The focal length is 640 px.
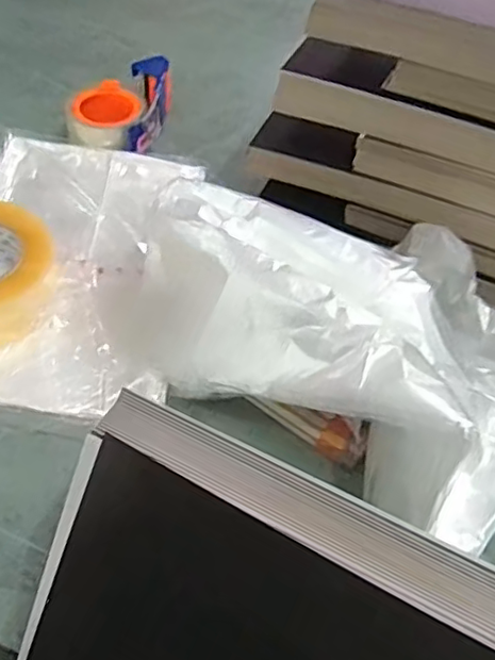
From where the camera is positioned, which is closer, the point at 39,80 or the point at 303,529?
the point at 303,529

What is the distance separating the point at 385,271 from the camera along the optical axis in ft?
1.58

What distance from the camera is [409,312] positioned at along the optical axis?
475 millimetres

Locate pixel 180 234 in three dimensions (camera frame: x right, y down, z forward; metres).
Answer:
(-0.055, -0.076, 0.509)

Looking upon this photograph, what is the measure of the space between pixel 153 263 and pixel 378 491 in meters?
0.25

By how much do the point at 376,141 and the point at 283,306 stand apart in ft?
0.65

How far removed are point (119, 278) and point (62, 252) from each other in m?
0.06

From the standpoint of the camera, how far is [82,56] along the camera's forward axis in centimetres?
86.0

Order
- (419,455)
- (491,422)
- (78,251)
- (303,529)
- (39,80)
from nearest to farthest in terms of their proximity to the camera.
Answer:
(303,529) < (419,455) < (491,422) < (78,251) < (39,80)

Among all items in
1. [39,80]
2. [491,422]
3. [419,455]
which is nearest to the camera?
[419,455]

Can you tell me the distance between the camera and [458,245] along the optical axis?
56.0cm

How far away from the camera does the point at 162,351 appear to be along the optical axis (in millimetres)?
524

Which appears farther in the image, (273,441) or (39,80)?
(39,80)

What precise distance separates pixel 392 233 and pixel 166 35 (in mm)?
549

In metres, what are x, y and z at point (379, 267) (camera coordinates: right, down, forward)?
(0.096, -0.046, 0.482)

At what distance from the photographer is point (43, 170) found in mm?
656

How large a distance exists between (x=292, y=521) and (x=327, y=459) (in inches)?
7.19

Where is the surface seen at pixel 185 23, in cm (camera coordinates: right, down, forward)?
(-9.8, -47.6, 99.0)

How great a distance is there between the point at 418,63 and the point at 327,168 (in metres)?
0.12

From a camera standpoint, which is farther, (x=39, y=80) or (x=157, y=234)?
(x=39, y=80)

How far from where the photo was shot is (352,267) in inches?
19.14

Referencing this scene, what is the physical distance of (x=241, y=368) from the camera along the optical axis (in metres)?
0.48

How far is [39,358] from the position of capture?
51.9 centimetres
